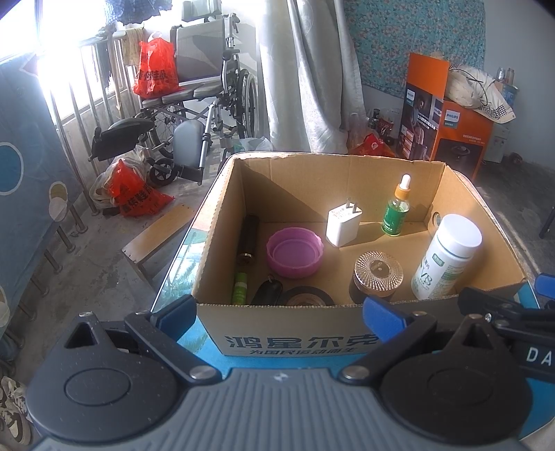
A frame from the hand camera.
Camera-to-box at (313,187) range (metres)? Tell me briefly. 0.38 meters from the camera.
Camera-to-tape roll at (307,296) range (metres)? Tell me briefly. 0.31 meters from the camera.
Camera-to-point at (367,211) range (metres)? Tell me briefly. 0.40 meters from the camera.
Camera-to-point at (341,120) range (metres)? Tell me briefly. 1.44 meters from the camera.
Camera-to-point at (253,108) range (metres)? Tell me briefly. 1.48 meters from the camera.
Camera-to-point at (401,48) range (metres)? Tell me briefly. 1.40 meters from the camera.
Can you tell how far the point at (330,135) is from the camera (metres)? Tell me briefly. Somewhere near 1.29 meters.
